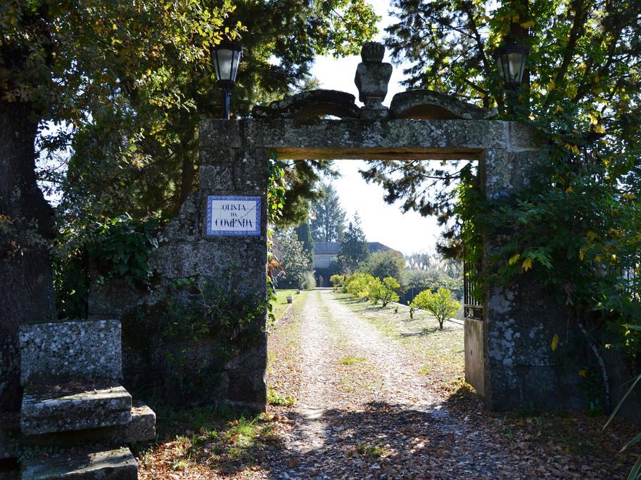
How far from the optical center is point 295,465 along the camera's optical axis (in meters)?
4.38

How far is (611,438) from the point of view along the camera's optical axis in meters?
4.57

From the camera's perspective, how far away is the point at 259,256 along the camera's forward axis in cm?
579

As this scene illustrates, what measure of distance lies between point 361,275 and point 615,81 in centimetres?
2492

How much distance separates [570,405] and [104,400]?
4642mm

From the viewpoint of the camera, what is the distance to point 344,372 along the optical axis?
28.3ft

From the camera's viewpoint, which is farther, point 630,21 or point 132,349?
point 630,21

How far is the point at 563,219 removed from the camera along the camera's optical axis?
17.0 ft

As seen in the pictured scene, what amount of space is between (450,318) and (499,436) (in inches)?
445

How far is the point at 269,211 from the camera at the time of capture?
6.20 metres

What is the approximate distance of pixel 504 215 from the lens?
17.7ft

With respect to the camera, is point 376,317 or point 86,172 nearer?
point 86,172

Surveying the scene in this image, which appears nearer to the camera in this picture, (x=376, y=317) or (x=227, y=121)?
(x=227, y=121)

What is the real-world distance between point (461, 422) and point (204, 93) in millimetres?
6770

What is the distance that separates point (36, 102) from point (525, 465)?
16.9ft

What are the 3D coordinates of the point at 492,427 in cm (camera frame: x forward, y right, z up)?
(522, 173, -188)

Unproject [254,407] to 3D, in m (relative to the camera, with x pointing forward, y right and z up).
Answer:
(5.67, -0.71, -1.81)

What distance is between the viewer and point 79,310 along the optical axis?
5546 millimetres

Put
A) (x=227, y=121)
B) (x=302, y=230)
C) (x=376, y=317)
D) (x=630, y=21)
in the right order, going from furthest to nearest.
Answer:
(x=302, y=230) > (x=376, y=317) > (x=630, y=21) > (x=227, y=121)

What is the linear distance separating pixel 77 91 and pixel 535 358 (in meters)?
5.28

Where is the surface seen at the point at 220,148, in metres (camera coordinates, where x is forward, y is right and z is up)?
(5.80, -1.10, 1.01)

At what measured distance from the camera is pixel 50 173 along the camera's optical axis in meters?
4.87

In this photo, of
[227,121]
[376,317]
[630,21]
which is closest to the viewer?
[227,121]
